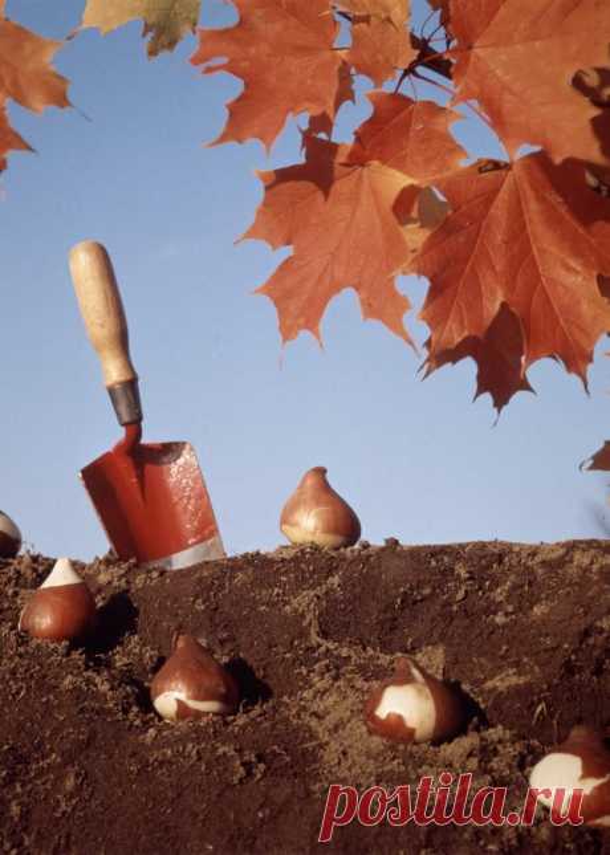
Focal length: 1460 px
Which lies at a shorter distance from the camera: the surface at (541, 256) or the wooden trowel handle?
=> the surface at (541, 256)
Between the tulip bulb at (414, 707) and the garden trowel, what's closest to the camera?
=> the tulip bulb
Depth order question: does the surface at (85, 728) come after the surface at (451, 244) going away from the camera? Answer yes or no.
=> yes
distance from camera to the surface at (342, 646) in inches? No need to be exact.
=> approx. 30 inches
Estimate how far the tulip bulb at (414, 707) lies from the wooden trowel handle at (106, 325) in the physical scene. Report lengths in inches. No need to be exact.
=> approx. 14 inches
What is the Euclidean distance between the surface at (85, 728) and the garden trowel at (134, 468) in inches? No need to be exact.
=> approx. 10 inches
